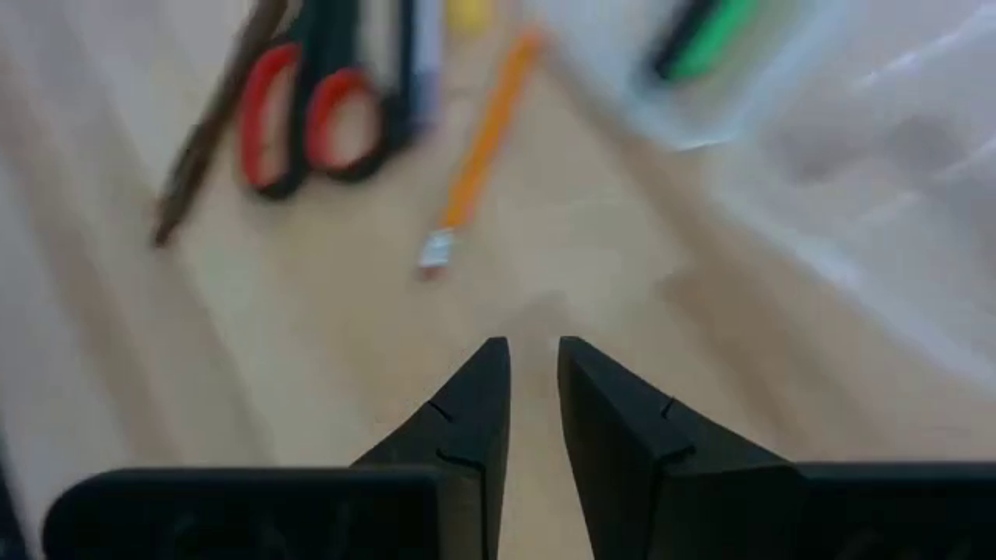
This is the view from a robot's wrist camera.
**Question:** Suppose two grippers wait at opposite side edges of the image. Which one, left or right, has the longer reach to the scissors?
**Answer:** Right.

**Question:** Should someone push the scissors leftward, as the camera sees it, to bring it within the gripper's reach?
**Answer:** No.

